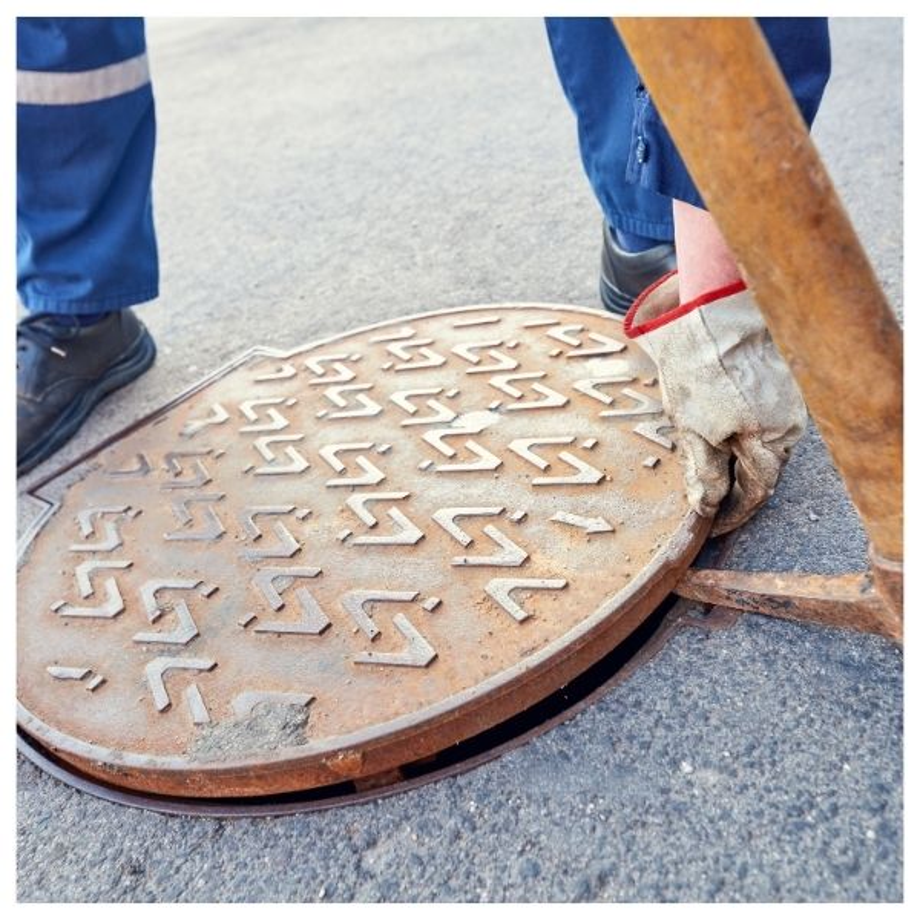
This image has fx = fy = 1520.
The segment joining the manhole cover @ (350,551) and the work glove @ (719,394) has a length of 0.33 m.
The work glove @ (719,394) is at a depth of 1.20 m.
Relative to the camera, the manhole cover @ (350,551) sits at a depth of 1.27 m.
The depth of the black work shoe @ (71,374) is 1.63 m.
